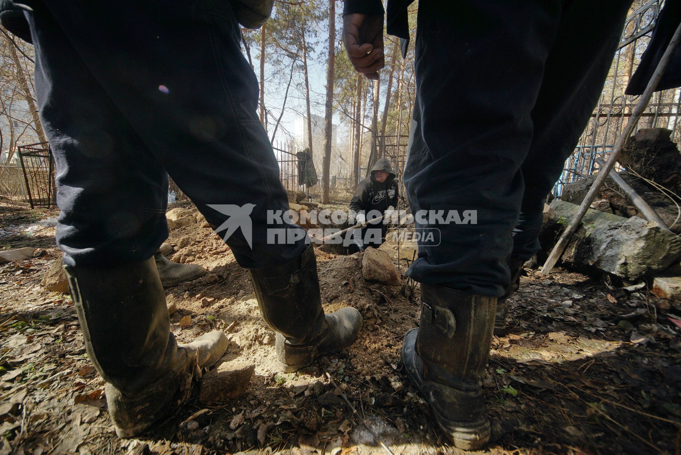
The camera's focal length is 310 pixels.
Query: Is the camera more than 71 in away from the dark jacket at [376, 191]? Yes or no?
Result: Yes.
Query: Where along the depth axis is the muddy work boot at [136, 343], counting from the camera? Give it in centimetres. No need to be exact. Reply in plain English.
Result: The muddy work boot at [136, 343] has a depth from the camera of 70 cm.
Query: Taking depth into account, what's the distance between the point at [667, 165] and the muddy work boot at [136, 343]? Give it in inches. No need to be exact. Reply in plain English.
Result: From the point at [667, 165] to the muddy work boot at [136, 343] it is 95 in.
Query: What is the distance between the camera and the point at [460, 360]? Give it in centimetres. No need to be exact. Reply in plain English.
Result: From the lens, the point at [460, 360] is about 70 cm away.
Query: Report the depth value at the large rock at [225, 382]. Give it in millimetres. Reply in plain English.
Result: From where the picture was taken, the large rock at [225, 382] is about 776 mm away.
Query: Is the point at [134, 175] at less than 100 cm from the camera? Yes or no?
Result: Yes.
